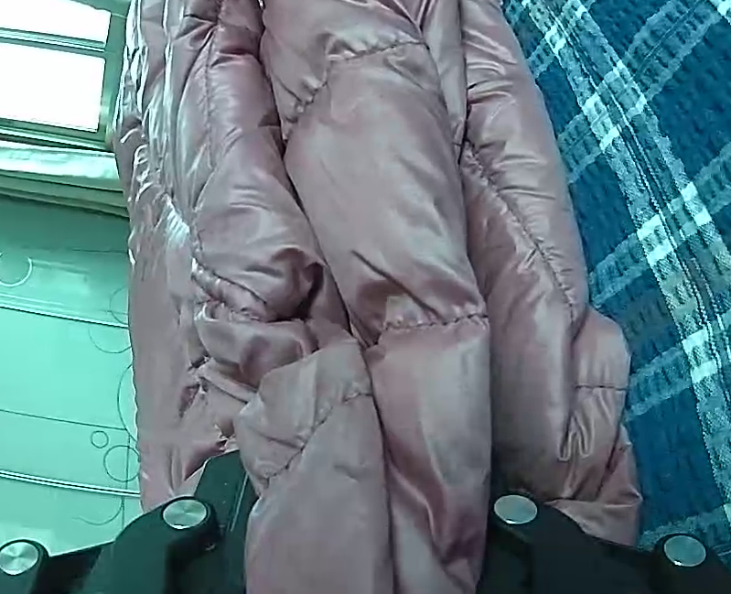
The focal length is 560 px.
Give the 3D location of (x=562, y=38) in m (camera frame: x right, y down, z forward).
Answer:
(0.051, -0.065, 0.128)

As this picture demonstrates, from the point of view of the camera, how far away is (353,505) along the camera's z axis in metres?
0.08

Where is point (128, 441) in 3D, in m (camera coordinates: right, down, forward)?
(-0.962, 0.602, 2.118)

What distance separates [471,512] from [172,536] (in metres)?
0.05

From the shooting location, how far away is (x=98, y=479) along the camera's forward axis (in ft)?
6.53

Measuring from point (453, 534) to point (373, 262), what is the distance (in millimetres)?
52

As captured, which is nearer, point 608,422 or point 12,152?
point 608,422

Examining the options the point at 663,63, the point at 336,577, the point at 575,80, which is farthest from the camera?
the point at 575,80

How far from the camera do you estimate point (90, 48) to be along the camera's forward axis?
1.95 metres

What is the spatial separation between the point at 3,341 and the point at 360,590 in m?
2.50

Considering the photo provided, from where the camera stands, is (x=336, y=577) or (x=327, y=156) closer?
(x=336, y=577)

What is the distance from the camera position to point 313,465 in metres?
0.09

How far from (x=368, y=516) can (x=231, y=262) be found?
0.06 metres

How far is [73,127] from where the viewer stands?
230.6 cm

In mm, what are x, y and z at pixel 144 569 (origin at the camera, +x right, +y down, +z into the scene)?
(-32, 41, 72)

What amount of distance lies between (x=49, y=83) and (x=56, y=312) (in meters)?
1.01

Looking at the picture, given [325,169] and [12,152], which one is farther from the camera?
[12,152]

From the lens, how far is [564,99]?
5.01 inches

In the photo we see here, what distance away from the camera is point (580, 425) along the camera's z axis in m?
0.11

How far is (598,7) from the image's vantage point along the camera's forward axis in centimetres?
11.5

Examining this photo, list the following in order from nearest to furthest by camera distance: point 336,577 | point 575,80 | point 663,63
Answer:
point 336,577, point 663,63, point 575,80

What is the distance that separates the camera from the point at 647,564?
0.08 meters

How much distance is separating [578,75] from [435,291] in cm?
6.8
